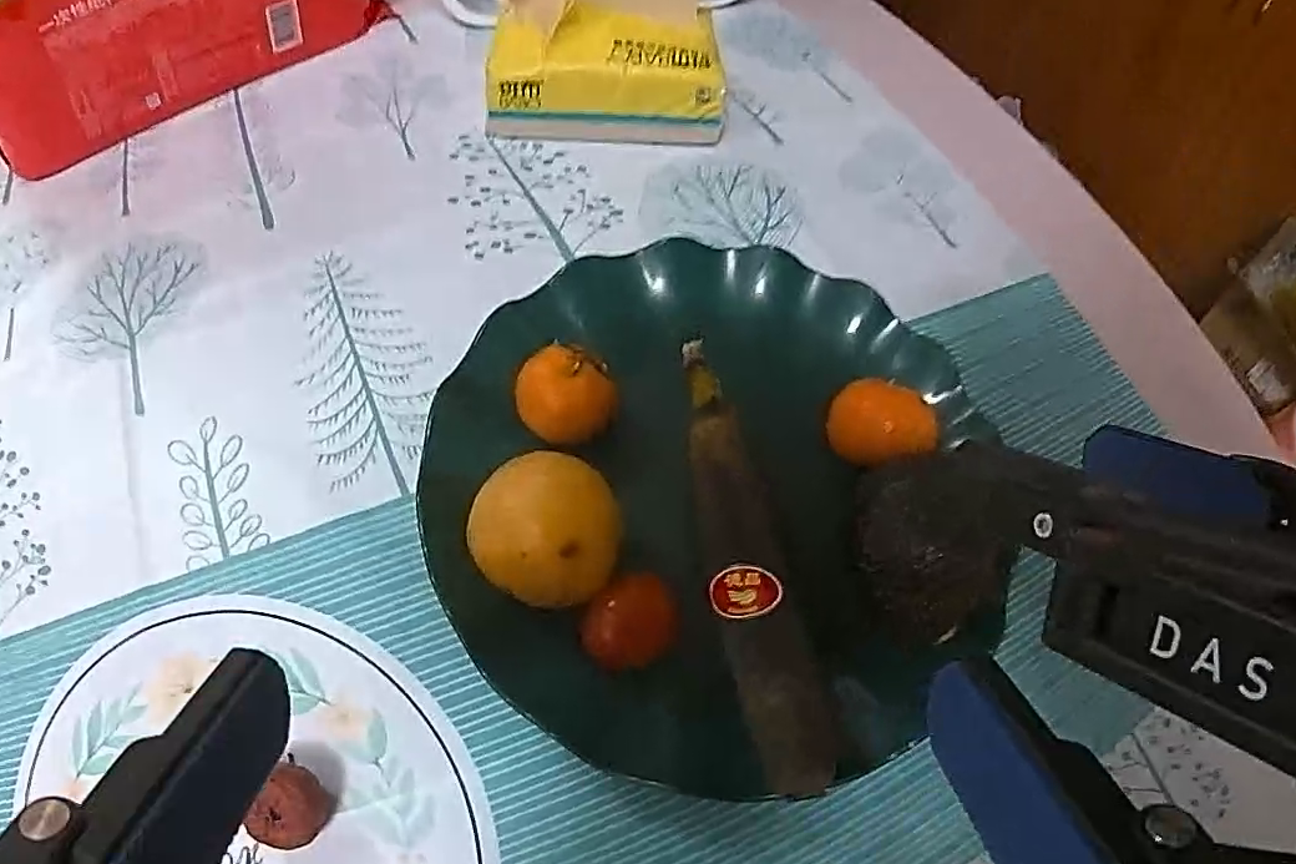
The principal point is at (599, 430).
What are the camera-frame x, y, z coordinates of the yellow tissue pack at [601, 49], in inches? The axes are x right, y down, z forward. (0.0, -8.4, 15.0)
